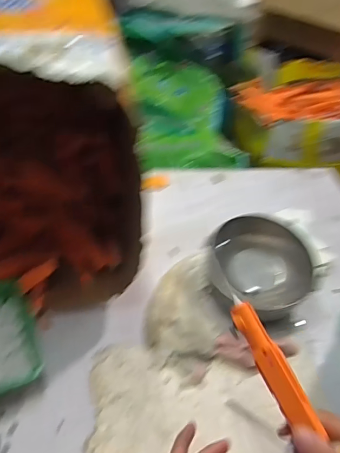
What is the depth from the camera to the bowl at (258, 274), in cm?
52.8
